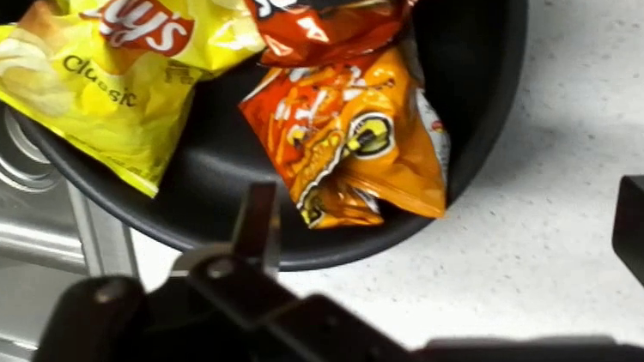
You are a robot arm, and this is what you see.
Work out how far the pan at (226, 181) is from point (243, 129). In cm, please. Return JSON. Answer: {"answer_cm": 3.5}
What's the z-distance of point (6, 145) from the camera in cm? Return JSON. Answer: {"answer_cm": 60.8}
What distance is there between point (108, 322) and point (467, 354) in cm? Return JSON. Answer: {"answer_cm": 5.6}
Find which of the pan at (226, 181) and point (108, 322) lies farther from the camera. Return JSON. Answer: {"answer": "pan at (226, 181)"}
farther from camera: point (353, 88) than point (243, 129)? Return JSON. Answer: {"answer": false}
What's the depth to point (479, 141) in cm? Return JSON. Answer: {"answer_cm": 27.2}
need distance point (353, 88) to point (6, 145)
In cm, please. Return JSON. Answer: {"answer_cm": 45.9}
